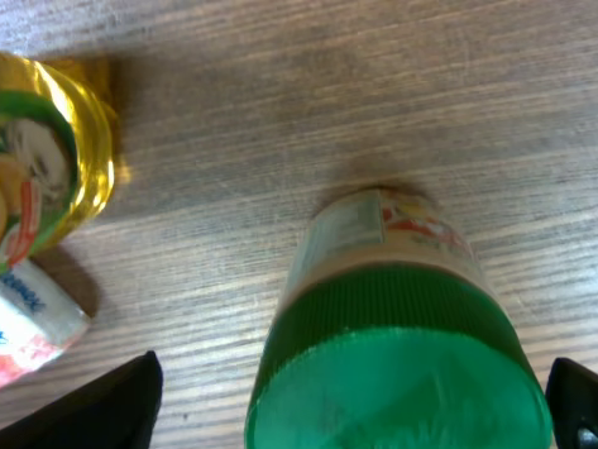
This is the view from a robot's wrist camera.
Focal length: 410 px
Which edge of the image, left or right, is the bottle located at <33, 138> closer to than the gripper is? left
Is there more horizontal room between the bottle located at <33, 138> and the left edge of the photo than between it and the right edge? no
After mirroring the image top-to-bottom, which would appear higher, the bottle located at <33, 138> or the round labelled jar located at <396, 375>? the round labelled jar
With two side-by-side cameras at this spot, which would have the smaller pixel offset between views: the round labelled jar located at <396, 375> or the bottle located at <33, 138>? the bottle
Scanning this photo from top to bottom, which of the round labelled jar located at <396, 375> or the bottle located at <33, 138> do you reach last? the round labelled jar
